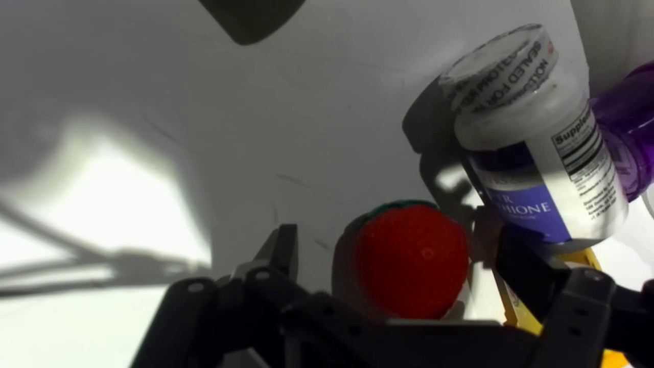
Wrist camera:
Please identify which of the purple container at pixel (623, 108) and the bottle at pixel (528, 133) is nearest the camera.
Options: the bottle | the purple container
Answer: the bottle
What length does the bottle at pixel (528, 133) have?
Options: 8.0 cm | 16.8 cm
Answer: 8.0 cm
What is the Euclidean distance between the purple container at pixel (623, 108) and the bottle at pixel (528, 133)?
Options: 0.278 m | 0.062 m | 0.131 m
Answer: 0.062 m
